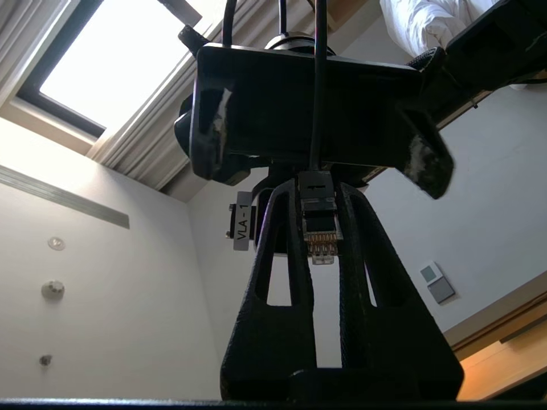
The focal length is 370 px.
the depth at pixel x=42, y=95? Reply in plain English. Pixel x=42, y=95 sits 232.8 centimeters from the camera.
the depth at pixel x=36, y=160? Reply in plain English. Pixel x=36, y=160 sits 213.7 centimeters from the camera.
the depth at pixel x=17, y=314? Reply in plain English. Pixel x=17, y=314 sits 149.4 centimeters from the camera.
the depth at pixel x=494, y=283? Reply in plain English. Pixel x=494, y=283 sits 145.6 centimeters from the camera.
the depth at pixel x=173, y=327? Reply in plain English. Pixel x=173, y=327 sits 204.1 centimeters from the camera.
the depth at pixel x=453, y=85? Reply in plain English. Pixel x=453, y=85 sits 41.6 centimeters from the camera.
